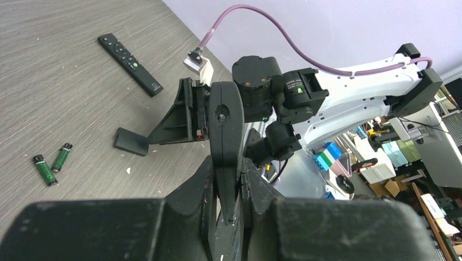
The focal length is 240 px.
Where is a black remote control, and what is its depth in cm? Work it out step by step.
Pixel: (109, 43)
Endpoints: (102, 35), (158, 92)
Apparent size = √((158 - 102)² + (92 - 35)²) = 80 px
Real size ≈ 15.3 cm
Distance from the camera = focal length · real size / apparent size = 240 · 15.3 / 80 = 45.9 cm
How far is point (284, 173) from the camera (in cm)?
71.6
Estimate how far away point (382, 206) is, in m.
0.033
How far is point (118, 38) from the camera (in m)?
0.506
